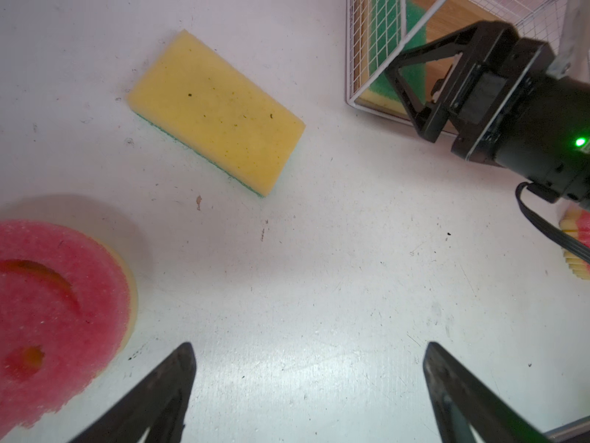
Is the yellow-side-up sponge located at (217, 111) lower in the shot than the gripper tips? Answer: No.
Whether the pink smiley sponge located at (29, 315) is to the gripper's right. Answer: no
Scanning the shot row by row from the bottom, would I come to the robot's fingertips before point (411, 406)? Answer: No.
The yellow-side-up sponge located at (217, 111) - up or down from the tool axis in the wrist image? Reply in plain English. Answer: The gripper, to aim squarely at the yellow-side-up sponge located at (217, 111), must move in the image up.
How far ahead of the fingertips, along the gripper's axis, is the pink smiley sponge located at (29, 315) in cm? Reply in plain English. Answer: Looking down the gripper's axis, the fingertips are behind the pink smiley sponge located at (29, 315) by 2.9 cm.
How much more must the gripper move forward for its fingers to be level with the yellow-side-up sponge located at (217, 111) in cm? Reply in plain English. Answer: The fingertips would draw level with the yellow-side-up sponge located at (217, 111) after a forward move of 14.1 cm.
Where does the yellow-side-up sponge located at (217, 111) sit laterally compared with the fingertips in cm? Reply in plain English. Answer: The sideways correction needed to align the end effector with the yellow-side-up sponge located at (217, 111) is 6.9 cm to the left.
